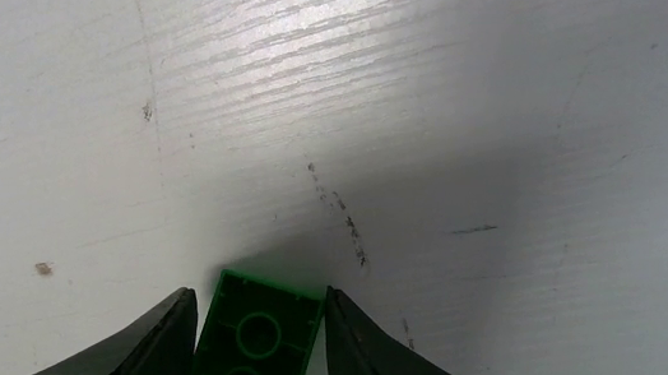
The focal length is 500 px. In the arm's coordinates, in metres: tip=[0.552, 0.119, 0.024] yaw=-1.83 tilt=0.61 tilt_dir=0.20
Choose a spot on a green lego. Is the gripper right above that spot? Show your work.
Green lego: pixel (260, 328)
Going straight down, the gripper lands at: (261, 301)
Offset right in the image ≈ 0.004 m
Offset up in the image ≈ -0.002 m
Image right, in the arm's axes = (cos(yaw), sin(yaw)) = (cos(-1.83), sin(-1.83)) = (-0.256, -0.967)
Image up, in the arm's axes = (-sin(yaw), cos(yaw)) = (0.967, -0.256)
Move = offset right · image right + offset up · image up = 0.004 · (-0.256, -0.967) + (-0.002) · (0.967, -0.256) = (-0.003, -0.003) m
New position = tip + move = (0.552, 0.119) + (-0.003, -0.003) = (0.549, 0.116) m
Distance to move = √((-0.003)² + (-0.003)²) = 0.004 m
Lined up (within 0.02 m)? 0.004 < 0.02, so yes
